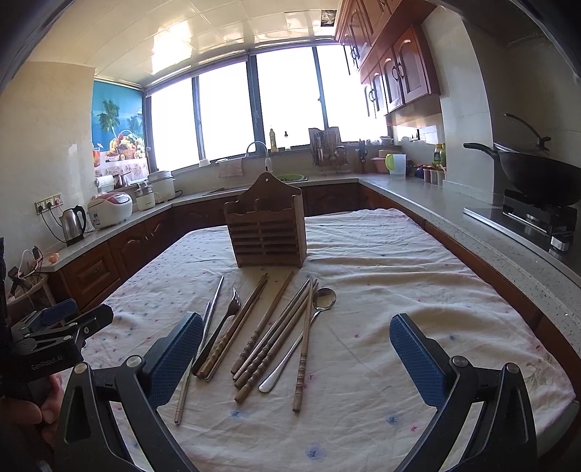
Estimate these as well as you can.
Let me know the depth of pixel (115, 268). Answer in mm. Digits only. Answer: 968
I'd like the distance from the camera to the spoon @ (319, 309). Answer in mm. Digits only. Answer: 306
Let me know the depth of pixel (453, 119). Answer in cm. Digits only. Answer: 65.1
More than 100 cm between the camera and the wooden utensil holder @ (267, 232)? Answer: No.
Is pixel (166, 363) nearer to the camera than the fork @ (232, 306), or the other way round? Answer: pixel (166, 363)
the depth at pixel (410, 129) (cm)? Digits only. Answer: 149.7
